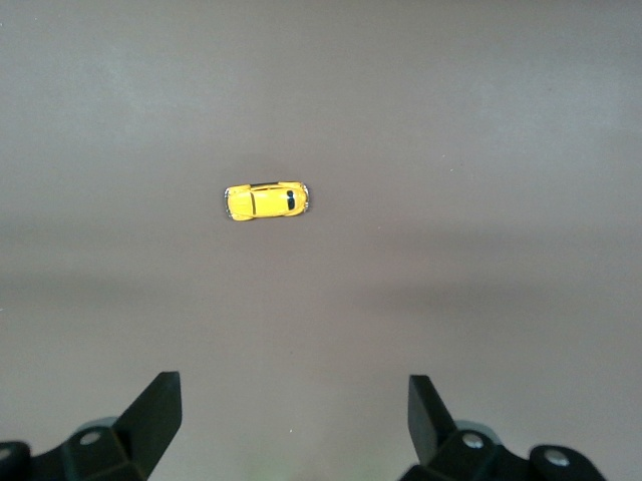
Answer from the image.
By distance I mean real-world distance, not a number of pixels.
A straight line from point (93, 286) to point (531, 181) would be 64 cm long.
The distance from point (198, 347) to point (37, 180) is 32 cm.
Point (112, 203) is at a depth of 53 cm.
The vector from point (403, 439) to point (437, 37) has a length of 61 cm.
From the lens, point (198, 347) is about 59 cm away.
